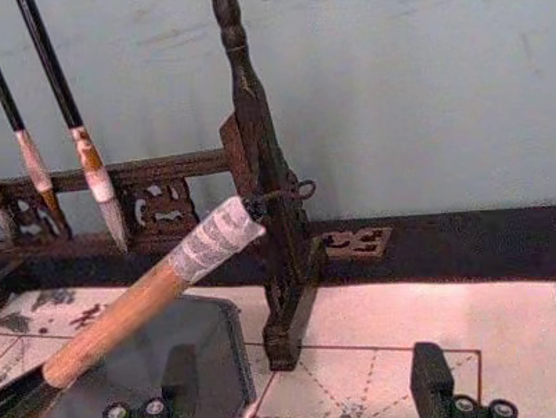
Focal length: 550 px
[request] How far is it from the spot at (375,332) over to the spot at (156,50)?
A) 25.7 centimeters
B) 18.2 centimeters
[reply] A
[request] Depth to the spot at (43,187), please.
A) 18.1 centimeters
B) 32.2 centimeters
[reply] B
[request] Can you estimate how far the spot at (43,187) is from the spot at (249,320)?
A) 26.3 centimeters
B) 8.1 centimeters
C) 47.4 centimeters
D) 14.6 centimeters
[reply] D
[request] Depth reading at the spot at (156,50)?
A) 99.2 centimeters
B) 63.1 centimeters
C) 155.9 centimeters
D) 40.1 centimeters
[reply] D
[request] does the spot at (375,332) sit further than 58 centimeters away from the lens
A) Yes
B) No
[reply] B
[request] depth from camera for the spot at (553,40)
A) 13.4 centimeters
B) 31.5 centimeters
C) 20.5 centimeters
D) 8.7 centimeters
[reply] B
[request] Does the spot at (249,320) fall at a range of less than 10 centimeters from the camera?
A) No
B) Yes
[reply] A
